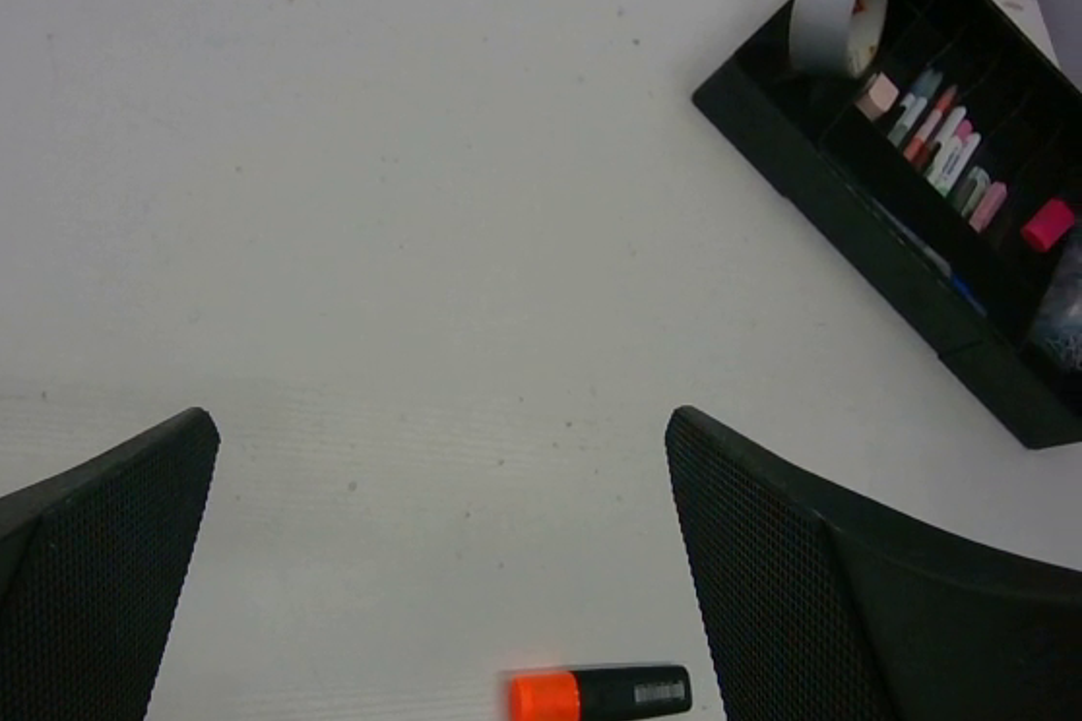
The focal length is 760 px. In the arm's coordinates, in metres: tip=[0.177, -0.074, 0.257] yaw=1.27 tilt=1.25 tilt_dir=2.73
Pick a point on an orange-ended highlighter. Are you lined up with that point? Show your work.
Orange-ended highlighter: at (559, 700)
Going straight down, the gripper lands at: (285, 573)
Gap right in the image ≈ 0.138 m
Gap up in the image ≈ -0.058 m
Image right, in the arm's axes = (cos(yaw), sin(yaw)) = (cos(1.27), sin(1.27)) = (0.296, 0.955)
Image up, in the arm's axes = (-sin(yaw), cos(yaw)) = (-0.955, 0.296)
Move = gap right × image right + gap up × image up = 0.138 × (0.296, 0.955) + (-0.058) × (-0.955, 0.296) = (0.096, 0.115) m
Target = tip + move = (0.177, -0.074) + (0.096, 0.115) = (0.273, 0.041) m
Length of the move = √(0.096² + 0.115²) = 0.150 m
Lined up (within 0.02 m)? 0.150 ≥ 0.02, so no
